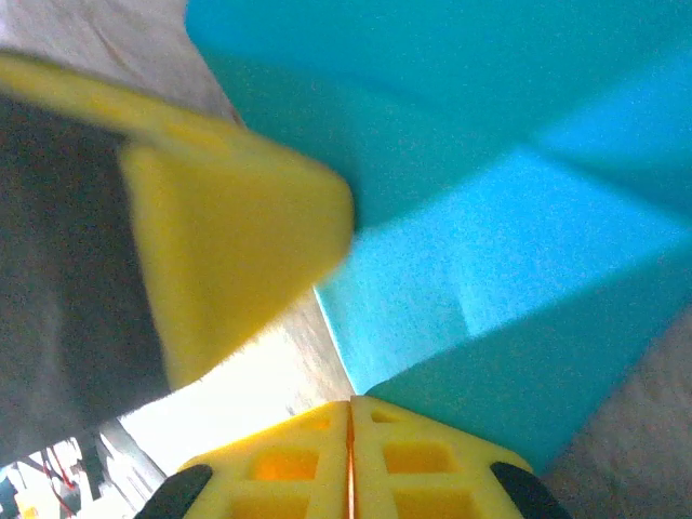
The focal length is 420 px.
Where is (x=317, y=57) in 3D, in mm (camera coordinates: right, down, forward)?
(-5, -35, 74)

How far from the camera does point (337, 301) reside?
0.09 metres

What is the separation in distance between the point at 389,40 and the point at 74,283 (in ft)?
0.18

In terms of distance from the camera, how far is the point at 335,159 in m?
0.08

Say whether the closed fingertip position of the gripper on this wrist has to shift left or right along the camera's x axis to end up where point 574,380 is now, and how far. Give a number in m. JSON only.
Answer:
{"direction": "right", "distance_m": 0.031}

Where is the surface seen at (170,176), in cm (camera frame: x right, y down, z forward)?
(-2.0, -1.0, 4.9)

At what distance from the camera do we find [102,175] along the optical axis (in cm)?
4.7

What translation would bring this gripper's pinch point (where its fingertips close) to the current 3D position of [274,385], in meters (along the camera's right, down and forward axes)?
(-0.021, -0.001, 0.021)

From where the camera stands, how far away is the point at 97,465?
29.3cm

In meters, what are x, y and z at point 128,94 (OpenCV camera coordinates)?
(-0.041, -0.031, 0.077)

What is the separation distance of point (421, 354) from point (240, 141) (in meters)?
0.05

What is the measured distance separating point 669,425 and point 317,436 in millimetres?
52

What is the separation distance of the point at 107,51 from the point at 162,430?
15.1 centimetres

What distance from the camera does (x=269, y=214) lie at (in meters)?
0.06

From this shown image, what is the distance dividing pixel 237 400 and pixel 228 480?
2.91 inches

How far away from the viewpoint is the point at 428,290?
71 millimetres

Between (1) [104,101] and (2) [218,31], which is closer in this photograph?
(1) [104,101]

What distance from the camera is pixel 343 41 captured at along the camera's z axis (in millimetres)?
69

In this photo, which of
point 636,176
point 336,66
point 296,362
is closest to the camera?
point 636,176

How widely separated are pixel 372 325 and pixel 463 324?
1.9 centimetres

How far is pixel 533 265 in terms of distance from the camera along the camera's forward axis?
0.06 metres

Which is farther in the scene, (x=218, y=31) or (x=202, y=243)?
(x=218, y=31)

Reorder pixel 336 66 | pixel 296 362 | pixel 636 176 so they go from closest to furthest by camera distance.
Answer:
pixel 636 176
pixel 336 66
pixel 296 362

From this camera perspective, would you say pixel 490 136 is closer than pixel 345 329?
Yes

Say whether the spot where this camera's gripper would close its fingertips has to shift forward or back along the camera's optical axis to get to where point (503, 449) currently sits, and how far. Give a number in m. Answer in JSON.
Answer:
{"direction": "back", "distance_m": 0.026}

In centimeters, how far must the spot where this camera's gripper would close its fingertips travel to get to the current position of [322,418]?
1.4

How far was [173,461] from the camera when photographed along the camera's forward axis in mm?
189
